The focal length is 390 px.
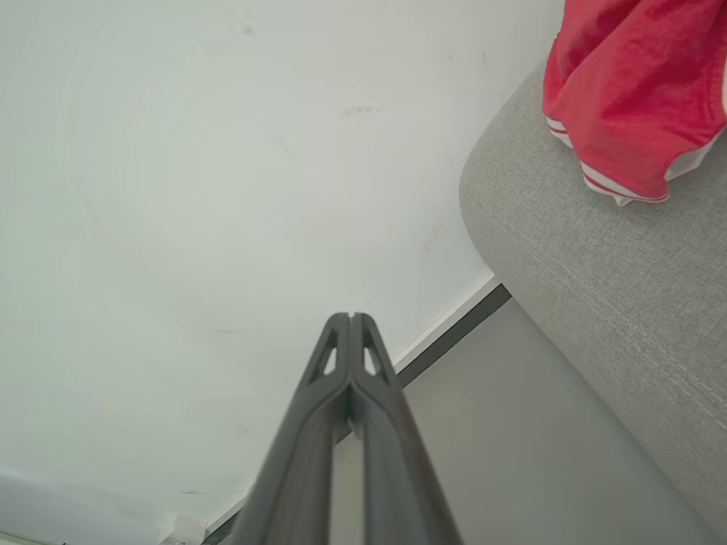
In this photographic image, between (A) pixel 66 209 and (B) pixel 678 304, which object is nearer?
(B) pixel 678 304

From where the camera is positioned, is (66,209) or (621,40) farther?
(66,209)

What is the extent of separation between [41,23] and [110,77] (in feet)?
0.285

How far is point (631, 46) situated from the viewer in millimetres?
176

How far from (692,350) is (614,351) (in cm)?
4.8

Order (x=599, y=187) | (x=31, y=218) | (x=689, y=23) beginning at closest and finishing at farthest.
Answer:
(x=689, y=23) → (x=599, y=187) → (x=31, y=218)

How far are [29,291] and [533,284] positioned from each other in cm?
72.9

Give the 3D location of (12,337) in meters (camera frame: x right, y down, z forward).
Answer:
(-0.608, 0.112, 0.621)

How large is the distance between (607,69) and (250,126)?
43.9cm

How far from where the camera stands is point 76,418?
72.1 cm

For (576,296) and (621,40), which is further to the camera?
(576,296)

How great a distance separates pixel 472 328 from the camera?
731mm

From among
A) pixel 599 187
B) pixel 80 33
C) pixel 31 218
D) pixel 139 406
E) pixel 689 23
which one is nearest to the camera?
pixel 689 23

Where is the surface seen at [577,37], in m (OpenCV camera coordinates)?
(0.118, -0.130, 0.220)

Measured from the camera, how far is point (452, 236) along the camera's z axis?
2.089ft

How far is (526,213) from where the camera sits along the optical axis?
1.007ft

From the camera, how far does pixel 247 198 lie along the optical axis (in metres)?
0.565

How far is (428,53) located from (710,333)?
464mm

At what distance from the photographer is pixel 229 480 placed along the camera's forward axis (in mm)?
863

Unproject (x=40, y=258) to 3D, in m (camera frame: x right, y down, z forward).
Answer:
(-0.497, -0.022, 0.565)

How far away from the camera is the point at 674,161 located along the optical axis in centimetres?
17.1

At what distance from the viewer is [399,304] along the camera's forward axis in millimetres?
688

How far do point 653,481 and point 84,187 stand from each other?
802 mm
